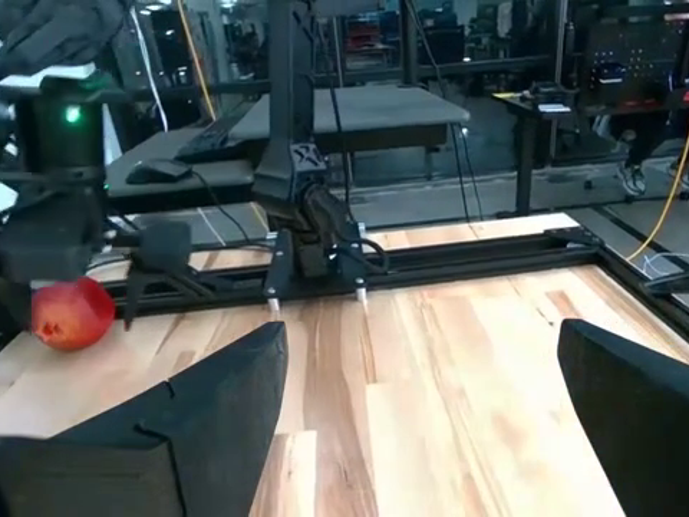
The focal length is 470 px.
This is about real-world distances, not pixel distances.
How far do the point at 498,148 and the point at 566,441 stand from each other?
3.416 meters

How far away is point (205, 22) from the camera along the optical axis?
3184 millimetres

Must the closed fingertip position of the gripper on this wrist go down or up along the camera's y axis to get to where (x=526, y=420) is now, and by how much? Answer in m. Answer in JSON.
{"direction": "down", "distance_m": 0.114}

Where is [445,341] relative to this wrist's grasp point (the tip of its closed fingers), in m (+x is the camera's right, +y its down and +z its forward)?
(0.085, 0.067, 0.367)

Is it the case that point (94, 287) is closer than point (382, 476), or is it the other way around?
point (382, 476)

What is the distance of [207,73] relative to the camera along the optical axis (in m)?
3.304

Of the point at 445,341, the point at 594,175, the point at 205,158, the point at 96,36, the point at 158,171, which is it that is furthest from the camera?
the point at 594,175

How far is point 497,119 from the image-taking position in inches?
134.28

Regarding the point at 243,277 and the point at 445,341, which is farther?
the point at 243,277

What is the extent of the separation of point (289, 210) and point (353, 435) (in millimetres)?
253

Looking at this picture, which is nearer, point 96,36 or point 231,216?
point 96,36

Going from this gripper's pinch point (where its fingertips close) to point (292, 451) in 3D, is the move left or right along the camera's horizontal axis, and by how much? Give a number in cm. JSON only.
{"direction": "left", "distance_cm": 6.1}

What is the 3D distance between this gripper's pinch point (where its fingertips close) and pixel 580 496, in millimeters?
279

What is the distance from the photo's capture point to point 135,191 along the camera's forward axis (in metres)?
0.876

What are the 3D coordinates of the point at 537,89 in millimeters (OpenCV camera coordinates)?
(1019, -890, 2363)

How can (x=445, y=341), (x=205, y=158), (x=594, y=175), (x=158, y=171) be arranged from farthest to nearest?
(x=594, y=175) > (x=205, y=158) > (x=158, y=171) > (x=445, y=341)

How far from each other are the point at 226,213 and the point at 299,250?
39.2 centimetres

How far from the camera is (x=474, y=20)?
10.569 ft

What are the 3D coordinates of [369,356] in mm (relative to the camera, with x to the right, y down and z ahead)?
(26, 98, 466)

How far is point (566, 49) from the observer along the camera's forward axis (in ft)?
10.472

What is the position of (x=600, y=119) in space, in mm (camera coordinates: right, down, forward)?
(1396, -755, 2408)

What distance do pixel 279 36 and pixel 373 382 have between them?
1.174ft

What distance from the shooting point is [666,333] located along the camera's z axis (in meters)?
0.439

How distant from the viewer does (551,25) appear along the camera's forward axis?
3.171 m

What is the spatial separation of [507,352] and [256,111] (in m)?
0.907

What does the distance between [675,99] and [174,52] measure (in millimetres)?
3010

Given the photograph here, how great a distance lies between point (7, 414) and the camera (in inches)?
17.74
